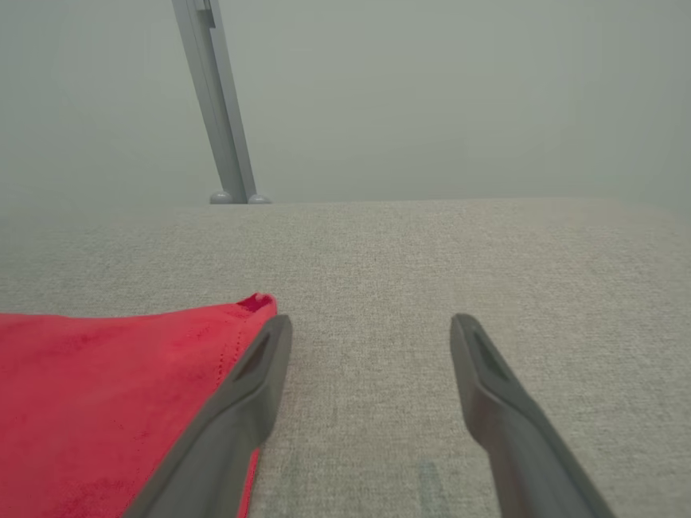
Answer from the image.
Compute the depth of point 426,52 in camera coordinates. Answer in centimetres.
Point 426,52 sits about 51.8 cm away.
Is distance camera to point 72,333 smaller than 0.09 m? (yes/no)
No.
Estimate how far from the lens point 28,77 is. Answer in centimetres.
I'd estimate 58.0 cm.
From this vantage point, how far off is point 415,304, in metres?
About 0.210 m from the camera.
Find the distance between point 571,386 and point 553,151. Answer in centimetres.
approx 50.6 cm
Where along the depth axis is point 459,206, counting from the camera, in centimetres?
33.9 cm or so.
